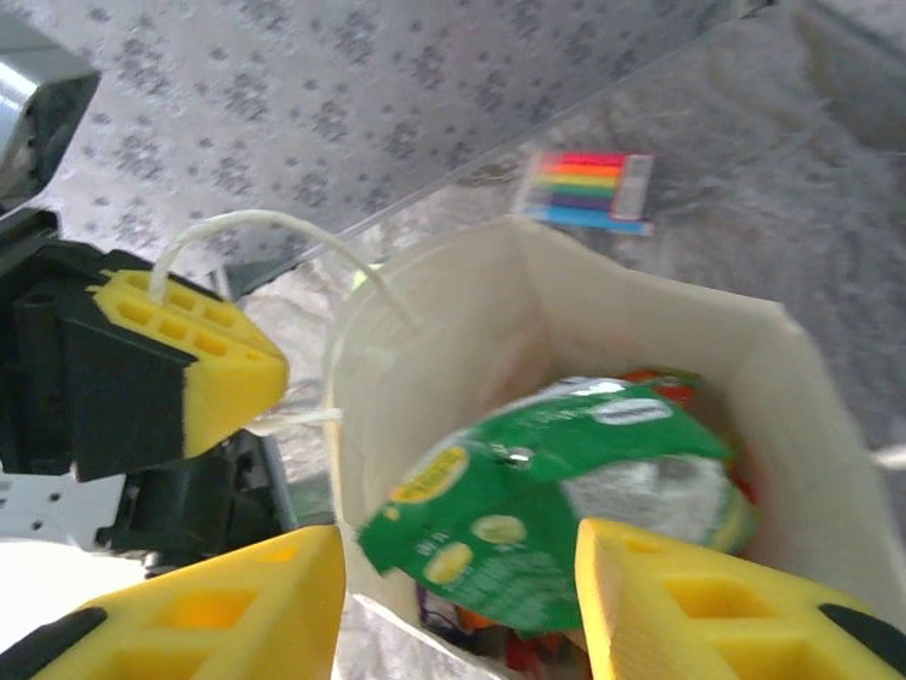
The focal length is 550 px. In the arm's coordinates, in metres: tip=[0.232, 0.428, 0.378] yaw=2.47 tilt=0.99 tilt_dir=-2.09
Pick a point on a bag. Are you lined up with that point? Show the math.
Bag: pixel (467, 326)
Where the gripper would land, going straight down: (545, 610)
Offset right in the picture ≈ -0.032 m
Offset up in the picture ≈ 0.147 m
Picture right, in the arm's axes = (cos(yaw), sin(yaw)) = (cos(2.47), sin(2.47)) = (-0.783, 0.622)
Picture up, in the arm's axes = (-sin(yaw), cos(yaw)) = (-0.622, -0.783)
Move = offset right × picture right + offset up × picture up = -0.032 × (-0.783, 0.622) + 0.147 × (-0.622, -0.783) = (-0.066, -0.135) m
New position = tip + move = (0.232, 0.428) + (-0.066, -0.135) = (0.166, 0.293) m
Length of the move = √((-0.066)² + (-0.135)²) = 0.150 m
Lined up (within 0.02 m)? 0.150 ≥ 0.02, so no
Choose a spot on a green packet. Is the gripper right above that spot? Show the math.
Green packet: pixel (566, 496)
Where the gripper would land, going straight down: (545, 610)
Offset right in the picture ≈ 0.014 m
Offset up in the picture ≈ 0.032 m
Picture right, in the arm's axes = (cos(yaw), sin(yaw)) = (cos(2.47), sin(2.47)) = (-0.783, 0.622)
Picture up, in the arm's axes = (-sin(yaw), cos(yaw)) = (-0.622, -0.783)
Move = offset right × picture right + offset up × picture up = 0.014 × (-0.783, 0.622) + 0.032 × (-0.622, -0.783) = (-0.031, -0.016) m
New position = tip + move = (0.232, 0.428) + (-0.031, -0.016) = (0.201, 0.412) m
Length of the move = √((-0.031)² + (-0.016)²) = 0.035 m
Lined up (within 0.02 m)? 0.035 ≥ 0.02, so no
